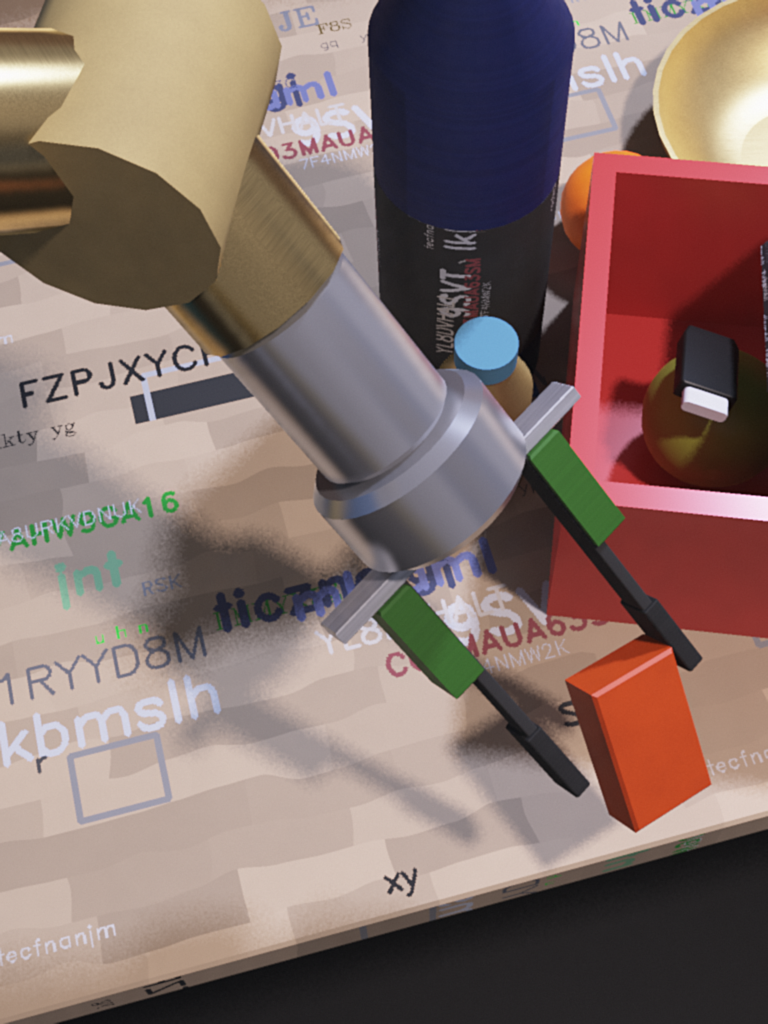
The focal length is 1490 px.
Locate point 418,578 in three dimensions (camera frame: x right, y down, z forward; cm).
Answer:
(1.8, 3.4, 76.5)

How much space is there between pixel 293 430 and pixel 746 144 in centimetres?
50.4

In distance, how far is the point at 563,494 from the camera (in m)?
0.548

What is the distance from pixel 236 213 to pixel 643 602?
0.231m

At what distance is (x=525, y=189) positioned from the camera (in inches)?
26.10

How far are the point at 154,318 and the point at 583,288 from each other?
0.881 feet

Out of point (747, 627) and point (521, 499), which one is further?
point (521, 499)

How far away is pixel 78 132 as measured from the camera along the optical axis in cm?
41.1

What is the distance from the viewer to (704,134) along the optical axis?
0.890m

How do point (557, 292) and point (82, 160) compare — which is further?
point (557, 292)

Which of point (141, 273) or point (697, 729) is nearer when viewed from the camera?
point (141, 273)

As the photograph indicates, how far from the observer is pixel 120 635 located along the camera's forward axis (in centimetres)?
75.4

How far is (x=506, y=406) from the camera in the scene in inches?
27.95

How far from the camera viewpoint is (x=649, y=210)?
2.485 ft

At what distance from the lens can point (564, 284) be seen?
85.2 centimetres

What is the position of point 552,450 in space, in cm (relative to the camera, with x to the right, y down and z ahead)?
(6.1, -2.2, 54.2)

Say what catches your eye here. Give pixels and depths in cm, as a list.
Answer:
- plug (706,373): 70.9 cm

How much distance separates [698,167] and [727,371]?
10.6 cm
